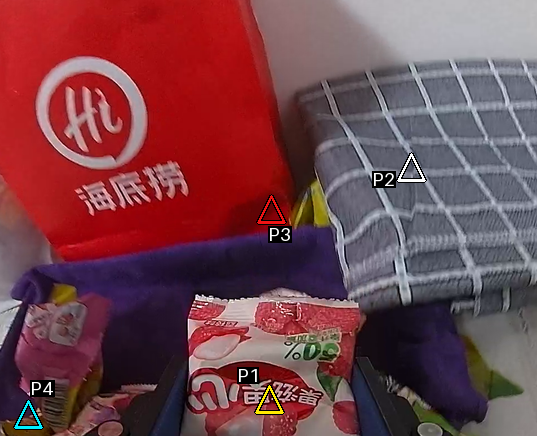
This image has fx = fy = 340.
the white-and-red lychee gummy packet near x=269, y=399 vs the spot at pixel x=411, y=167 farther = The spot at pixel x=411, y=167.
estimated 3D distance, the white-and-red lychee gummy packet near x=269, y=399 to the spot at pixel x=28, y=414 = 233 millimeters.
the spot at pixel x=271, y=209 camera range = 252 millimeters.
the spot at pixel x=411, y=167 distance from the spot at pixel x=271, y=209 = 106 millimeters.
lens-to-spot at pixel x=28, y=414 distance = 186 millimeters.
